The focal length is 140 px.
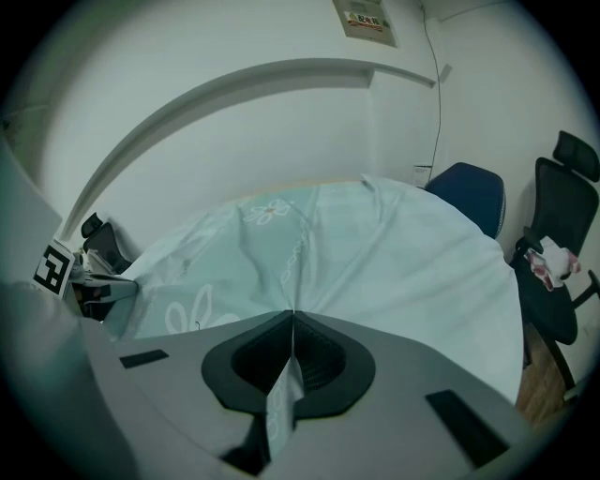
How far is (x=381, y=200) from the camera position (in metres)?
0.310

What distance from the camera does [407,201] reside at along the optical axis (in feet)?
0.941

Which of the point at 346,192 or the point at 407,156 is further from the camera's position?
the point at 407,156

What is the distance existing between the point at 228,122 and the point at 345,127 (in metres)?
0.822

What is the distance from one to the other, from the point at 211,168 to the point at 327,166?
0.864m

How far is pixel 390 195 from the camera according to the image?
32.1 cm

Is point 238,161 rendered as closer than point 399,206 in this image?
No

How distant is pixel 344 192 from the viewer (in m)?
0.362

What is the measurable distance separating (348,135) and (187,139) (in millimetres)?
1171

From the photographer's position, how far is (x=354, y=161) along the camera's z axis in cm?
99.7

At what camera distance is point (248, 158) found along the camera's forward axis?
887mm

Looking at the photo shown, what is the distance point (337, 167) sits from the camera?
1009mm

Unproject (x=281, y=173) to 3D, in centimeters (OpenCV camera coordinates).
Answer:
(-12.5, -48.3, 98.2)

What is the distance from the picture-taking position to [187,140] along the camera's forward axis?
0.723m

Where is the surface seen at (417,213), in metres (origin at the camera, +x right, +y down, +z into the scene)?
(0.249, -0.055, 0.243)

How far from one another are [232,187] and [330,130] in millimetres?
825

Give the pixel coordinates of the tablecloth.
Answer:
[376,254]
